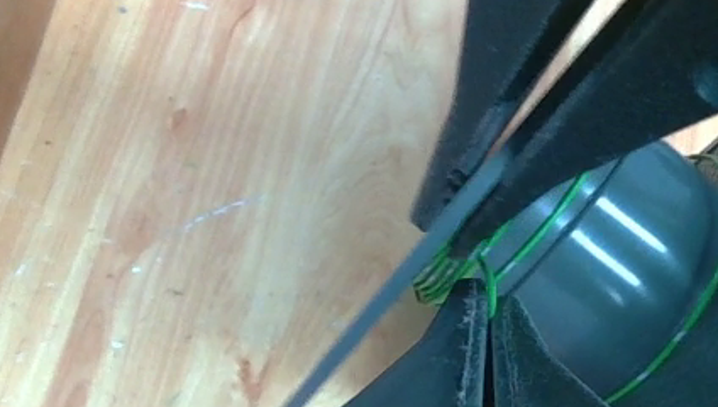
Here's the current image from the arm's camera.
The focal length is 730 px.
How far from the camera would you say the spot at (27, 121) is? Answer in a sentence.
The camera depth at the spot at (27, 121) is 317 mm.
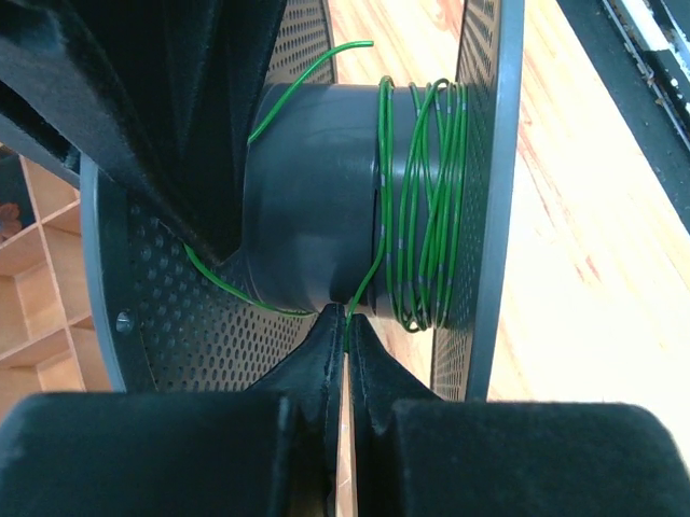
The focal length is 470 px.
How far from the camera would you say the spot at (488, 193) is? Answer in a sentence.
The camera depth at the spot at (488, 193) is 67 mm.
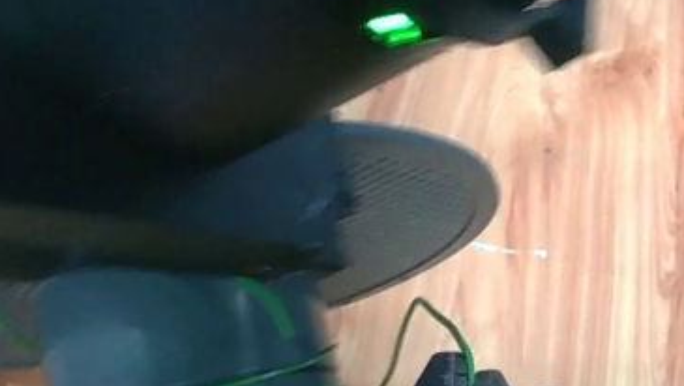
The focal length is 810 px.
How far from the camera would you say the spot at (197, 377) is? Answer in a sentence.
The camera depth at the spot at (197, 377) is 188 mm.
